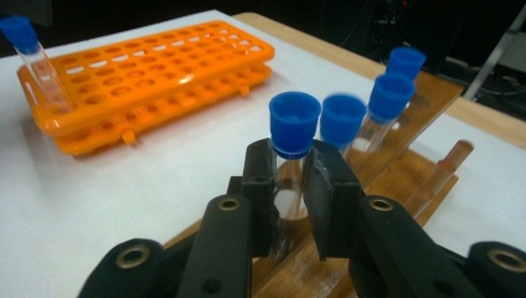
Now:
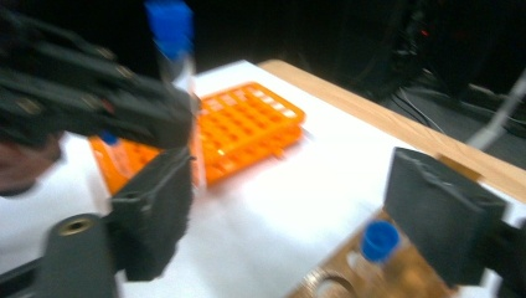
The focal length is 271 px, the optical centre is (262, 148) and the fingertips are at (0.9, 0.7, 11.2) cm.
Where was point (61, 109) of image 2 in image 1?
out of view
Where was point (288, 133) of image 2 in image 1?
[255, 71]
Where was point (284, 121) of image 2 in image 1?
[248, 54]
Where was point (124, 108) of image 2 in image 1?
out of view
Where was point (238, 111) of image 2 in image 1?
[199, 45]
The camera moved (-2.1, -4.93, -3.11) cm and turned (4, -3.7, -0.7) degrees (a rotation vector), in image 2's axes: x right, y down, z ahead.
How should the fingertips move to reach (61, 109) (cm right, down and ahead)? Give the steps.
Match in image 1: out of view, so can't triangulate
Depth ≈ 12.0 cm
Right of the camera = (x − centre x) × depth ÷ focal length = (61 − 262) × 12.0 ÷ 271 = -8.9 cm
Down from the camera = (y − centre y) × depth ÷ focal length = (109 − 148) × 12.0 ÷ 271 = -1.7 cm
Offset = (right, down, depth) − fingertips = (-8.9, -1.7, 12.0) − (0.9, 0.7, 11.2) = (-9.8, -2.4, 0.8) cm
Between the fingers? no
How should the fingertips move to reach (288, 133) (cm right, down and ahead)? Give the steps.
Match in image 1: (255, 71)
Lens distortion: small
Without the rotation = (255, 71) rotated by (-4, 3.7, 0.7) degrees = (273, 91)
Parallax in y = 91 − 133 = -42 px
Pixels from centre = 91 − 148 = -57 px
Depth = (focal length × move down − pixels from centre × move ahead) ÷ parallax = (271 × (-4.93) − (-57) × (-3.11)) ÷ (-42) = (-1336.03 − 177.27) ÷ (-42) = -1513.3 ÷ (-42) = 36.0 cm
Right of the camera = (x − centre x) × depth ÷ focal length = (288 − 262) × 36.0 ÷ 271 = 3.5 cm
Down from the camera = (y − centre y) × depth ÷ focal length = (133 − 148) × 36.0 ÷ 271 = -2.0 cm
Offset = (right, down, depth) − fingertips = (3.5, -2.0, 36.0) − (0.9, 0.7, 11.2) = (2.6, -2.7, 24.8) cm
Between the fingers? no
